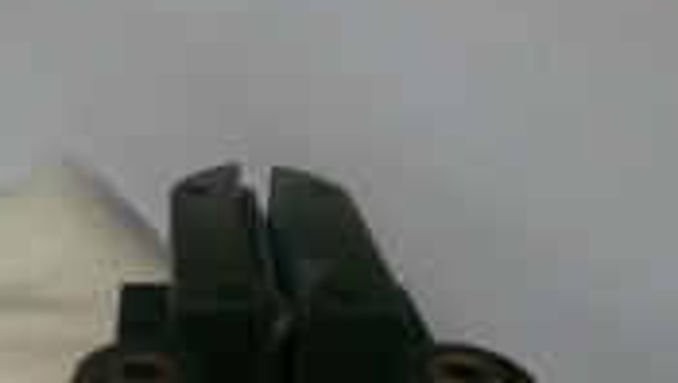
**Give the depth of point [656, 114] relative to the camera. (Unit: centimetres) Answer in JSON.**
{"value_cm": 23.4}

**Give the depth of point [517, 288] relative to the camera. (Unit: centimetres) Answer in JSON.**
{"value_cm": 20.1}

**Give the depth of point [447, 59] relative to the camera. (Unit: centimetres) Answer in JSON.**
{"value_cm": 23.5}

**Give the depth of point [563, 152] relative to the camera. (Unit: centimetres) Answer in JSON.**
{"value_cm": 22.3}

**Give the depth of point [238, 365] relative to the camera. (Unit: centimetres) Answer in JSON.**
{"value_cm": 8.0}

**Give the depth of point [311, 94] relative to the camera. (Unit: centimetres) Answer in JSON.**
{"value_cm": 22.4}

